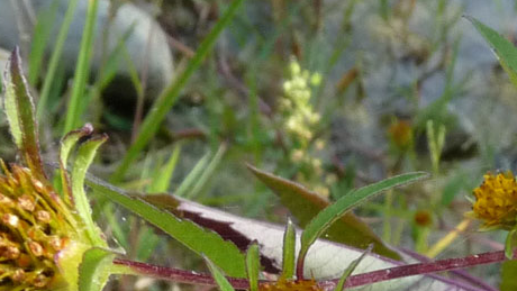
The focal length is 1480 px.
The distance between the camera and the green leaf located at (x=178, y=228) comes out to 8 inches.
